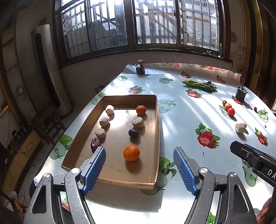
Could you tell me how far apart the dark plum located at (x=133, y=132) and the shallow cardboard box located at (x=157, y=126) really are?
approximately 6.0cm
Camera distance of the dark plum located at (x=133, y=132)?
approximately 26.8cm
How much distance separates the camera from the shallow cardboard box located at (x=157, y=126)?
approximately 26.8cm
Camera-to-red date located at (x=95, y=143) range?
approximately 24.1cm
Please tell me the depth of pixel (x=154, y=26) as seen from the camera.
approximately 110.1cm
